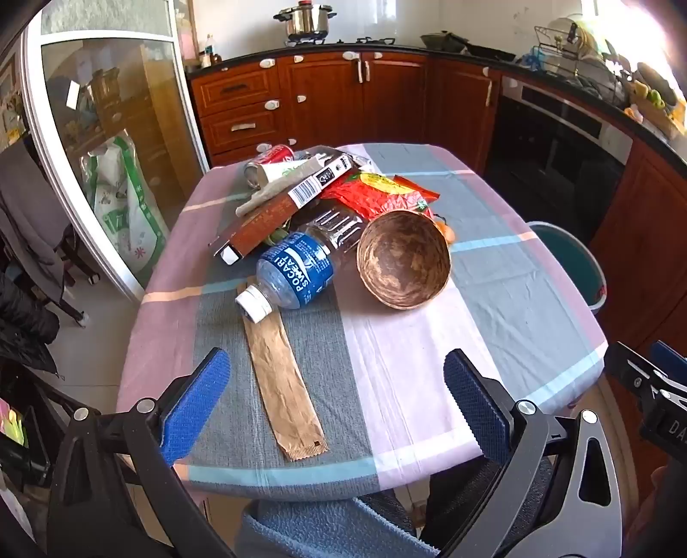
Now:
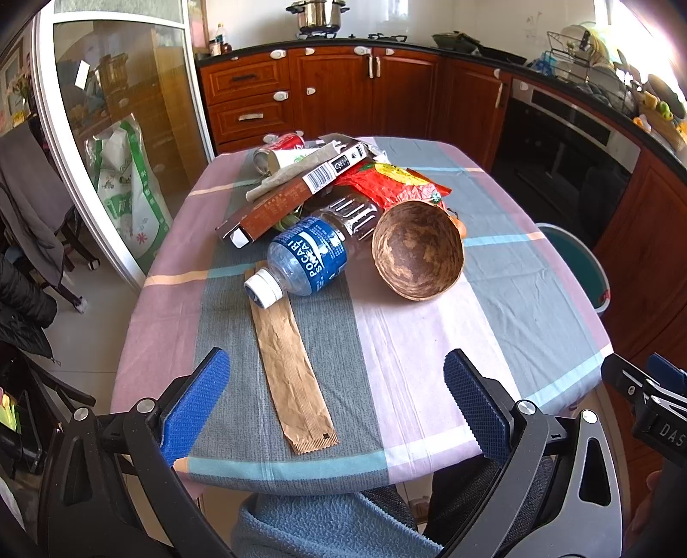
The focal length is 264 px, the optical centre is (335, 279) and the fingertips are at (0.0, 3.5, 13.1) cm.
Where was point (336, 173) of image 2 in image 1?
[321, 186]
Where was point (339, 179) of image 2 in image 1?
[324, 192]
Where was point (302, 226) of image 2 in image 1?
[288, 242]
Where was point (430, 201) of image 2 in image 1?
[415, 209]
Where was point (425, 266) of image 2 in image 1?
[412, 274]
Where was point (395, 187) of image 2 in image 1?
[380, 197]
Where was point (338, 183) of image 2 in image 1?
[324, 197]
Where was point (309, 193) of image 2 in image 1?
[295, 207]
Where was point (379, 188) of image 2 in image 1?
[363, 199]
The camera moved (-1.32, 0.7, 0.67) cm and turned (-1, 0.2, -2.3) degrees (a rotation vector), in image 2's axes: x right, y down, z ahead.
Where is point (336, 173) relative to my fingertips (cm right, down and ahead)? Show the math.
Same point in image 1: (321, 186)
Lens distortion: small
Without the rotation = (321, 186) rotated by (1, -0.2, 2.3) degrees = (324, 180)
Parallax in x = 324 - 336 = -12 px
Pixels from centre = 324 - 335 = -11 px
Depth = (focal length × move right - pixels from centre × move ahead) / parallax = (264 × (-1.32) - (-11) × 0.67) / (-12) = (-348.48 - (-7.37)) / (-12) = -341.11 / (-12) = 28.4 cm
Right of the camera ≈ 0.1 cm
Down from the camera ≈ -12.1 cm
From the fingertips = (right, down, depth) - fingertips = (0.1, -12.1, 28.4) - (0.0, 3.5, 13.1) = (0.1, -15.6, 15.3) cm
If I closed now, would that point be between the fingertips? no
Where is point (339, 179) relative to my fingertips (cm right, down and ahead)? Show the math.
Same point in image 1: (324, 192)
Lens distortion: too large to triangulate
Depth by eye ≈ 27.9 cm
Right of the camera ≈ 0.5 cm
Down from the camera ≈ -11.0 cm
From the fingertips = (right, down, depth) - fingertips = (0.5, -11.0, 27.9) - (0.0, 3.5, 13.1) = (0.5, -14.5, 14.8) cm
If I closed now, would that point be between the fingertips? no
